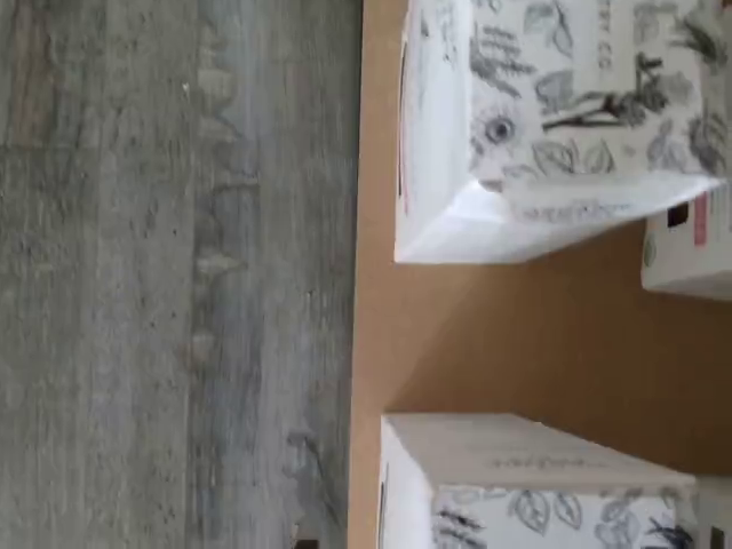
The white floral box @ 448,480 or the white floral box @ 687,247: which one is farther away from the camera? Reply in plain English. The white floral box @ 687,247, it's more distant.
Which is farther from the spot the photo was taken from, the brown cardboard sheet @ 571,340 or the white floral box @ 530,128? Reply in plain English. That would be the brown cardboard sheet.
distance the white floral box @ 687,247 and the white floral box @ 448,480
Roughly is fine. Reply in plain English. About 8 inches.
